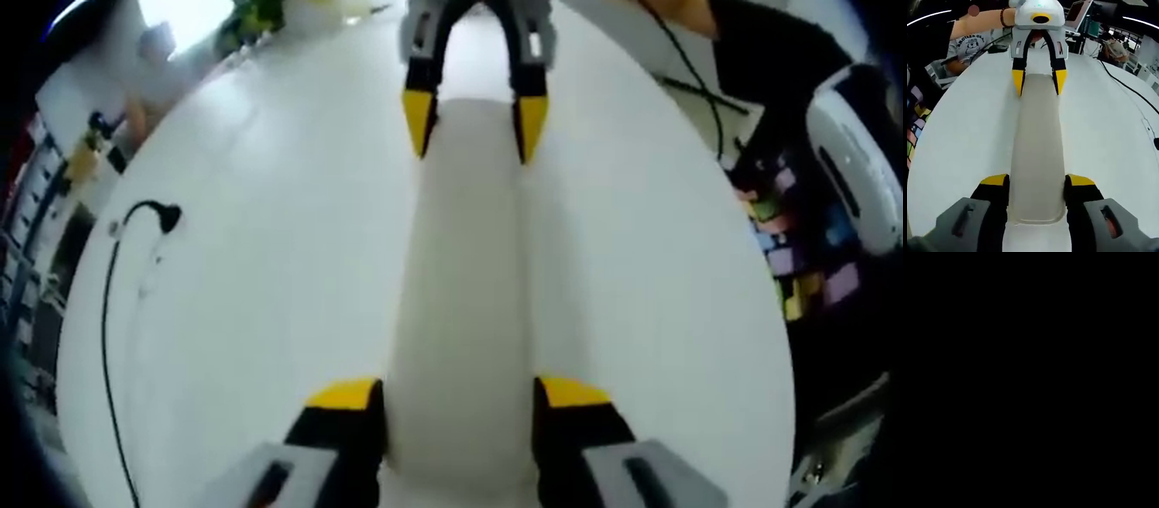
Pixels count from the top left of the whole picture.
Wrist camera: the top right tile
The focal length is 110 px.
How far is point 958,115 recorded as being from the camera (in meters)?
0.187

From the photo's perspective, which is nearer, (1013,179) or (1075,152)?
(1013,179)

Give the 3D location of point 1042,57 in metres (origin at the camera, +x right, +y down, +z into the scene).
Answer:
(0.033, -0.270, 0.375)

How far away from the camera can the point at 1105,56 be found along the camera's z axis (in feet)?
4.738

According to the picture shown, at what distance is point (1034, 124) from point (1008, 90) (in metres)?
0.138

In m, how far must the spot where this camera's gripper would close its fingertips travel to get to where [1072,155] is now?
0.048

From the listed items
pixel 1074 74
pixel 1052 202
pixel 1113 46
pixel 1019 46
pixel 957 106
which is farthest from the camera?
pixel 1113 46

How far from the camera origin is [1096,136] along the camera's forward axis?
0.171 meters

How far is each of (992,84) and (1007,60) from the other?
0.573 ft

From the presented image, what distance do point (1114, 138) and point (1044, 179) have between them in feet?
0.536

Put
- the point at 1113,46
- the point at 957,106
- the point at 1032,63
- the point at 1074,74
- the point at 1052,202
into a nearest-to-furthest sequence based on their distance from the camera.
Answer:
the point at 1052,202
the point at 957,106
the point at 1074,74
the point at 1032,63
the point at 1113,46

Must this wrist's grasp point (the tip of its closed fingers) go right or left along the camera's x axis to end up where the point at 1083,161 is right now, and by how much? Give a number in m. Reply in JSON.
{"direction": "right", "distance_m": 0.057}

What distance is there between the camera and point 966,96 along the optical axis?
22.1cm

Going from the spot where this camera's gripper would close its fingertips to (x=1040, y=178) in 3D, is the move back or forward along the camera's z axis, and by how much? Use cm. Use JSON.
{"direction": "back", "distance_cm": 2.7}

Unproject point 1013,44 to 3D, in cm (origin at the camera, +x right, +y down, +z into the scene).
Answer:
(-3.7, -14.7, 15.9)

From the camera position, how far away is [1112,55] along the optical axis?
1.372 m

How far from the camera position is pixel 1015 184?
0.096 meters

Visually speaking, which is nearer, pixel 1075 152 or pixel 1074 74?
pixel 1075 152

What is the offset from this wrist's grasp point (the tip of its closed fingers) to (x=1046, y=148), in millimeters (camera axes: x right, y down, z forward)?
(-3, -30, -9)

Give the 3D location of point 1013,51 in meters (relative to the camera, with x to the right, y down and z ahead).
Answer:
(-0.037, -0.134, 0.166)

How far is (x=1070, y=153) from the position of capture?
0.152 metres

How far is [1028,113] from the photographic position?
0.148m

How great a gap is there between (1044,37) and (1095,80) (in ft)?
0.737

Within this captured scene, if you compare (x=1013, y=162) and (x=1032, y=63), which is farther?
(x=1032, y=63)

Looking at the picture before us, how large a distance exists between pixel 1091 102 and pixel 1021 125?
0.586ft

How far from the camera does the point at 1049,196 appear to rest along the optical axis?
0.089 meters

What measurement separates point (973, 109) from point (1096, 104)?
266mm
